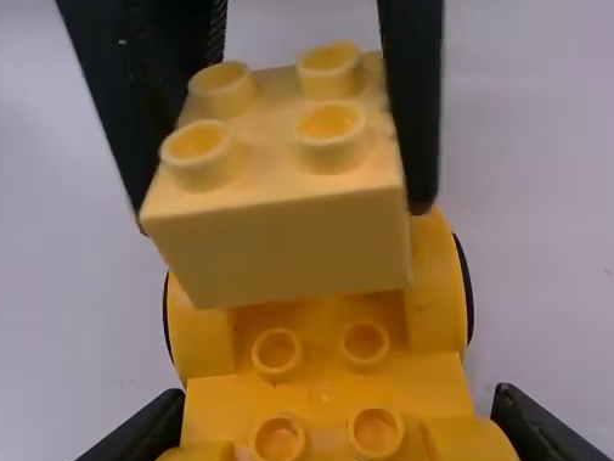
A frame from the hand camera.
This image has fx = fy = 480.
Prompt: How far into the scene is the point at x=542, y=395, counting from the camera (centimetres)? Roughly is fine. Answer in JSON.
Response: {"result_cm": 10}

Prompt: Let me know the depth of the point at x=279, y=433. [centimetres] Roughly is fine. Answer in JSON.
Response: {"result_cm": 8}

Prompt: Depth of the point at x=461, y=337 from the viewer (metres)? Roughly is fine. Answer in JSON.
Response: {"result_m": 0.08}

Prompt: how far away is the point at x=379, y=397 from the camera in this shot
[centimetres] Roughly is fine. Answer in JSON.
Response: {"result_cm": 8}

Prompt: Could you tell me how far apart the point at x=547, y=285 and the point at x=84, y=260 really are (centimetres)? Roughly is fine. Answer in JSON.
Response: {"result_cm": 13}

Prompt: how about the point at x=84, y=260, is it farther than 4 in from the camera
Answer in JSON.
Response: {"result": true}

